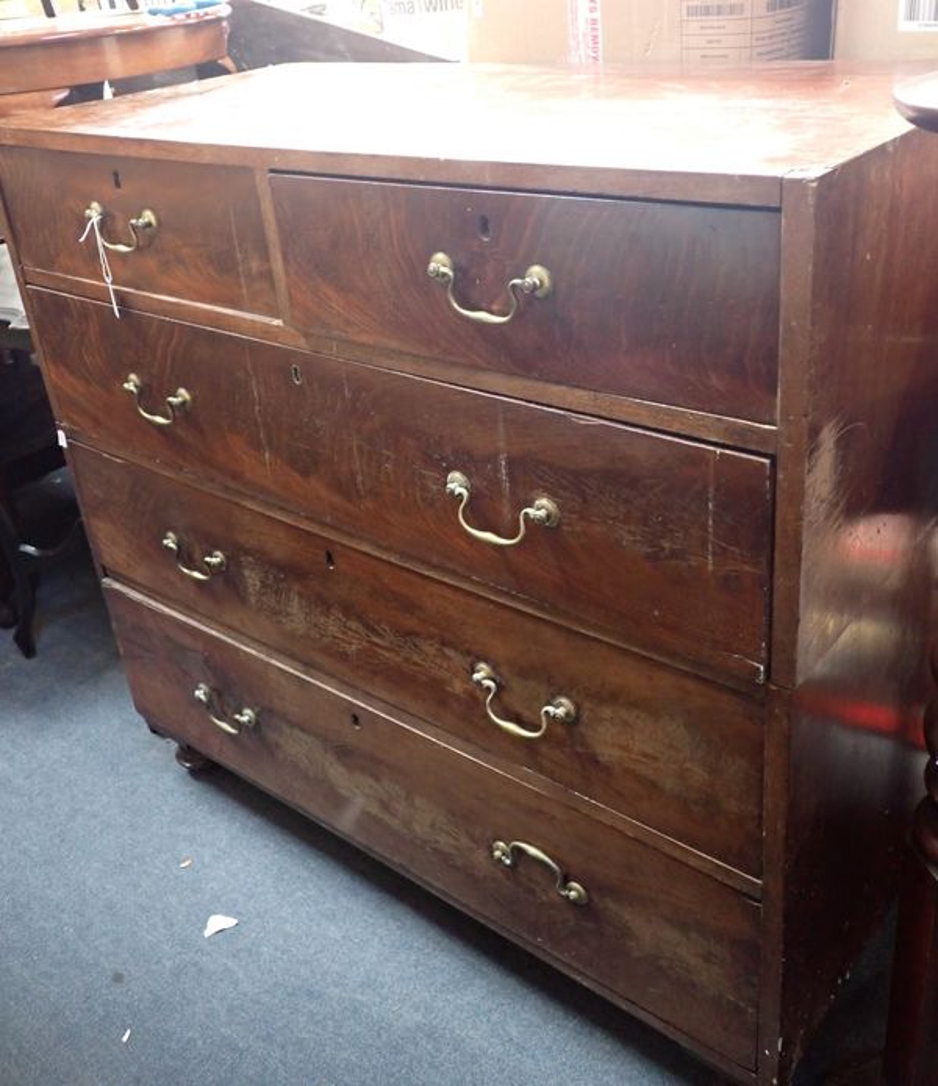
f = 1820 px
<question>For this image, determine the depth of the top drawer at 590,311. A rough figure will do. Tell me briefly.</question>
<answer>From the viewpoint of this photo, the top drawer at 590,311 is 1.6 m away.</answer>
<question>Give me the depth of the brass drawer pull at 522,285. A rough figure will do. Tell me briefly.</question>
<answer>The camera sees the brass drawer pull at 522,285 at a depth of 1.6 m.</answer>
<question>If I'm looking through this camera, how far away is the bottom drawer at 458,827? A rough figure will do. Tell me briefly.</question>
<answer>The bottom drawer at 458,827 lies at roughly 2.1 m from the camera.</answer>
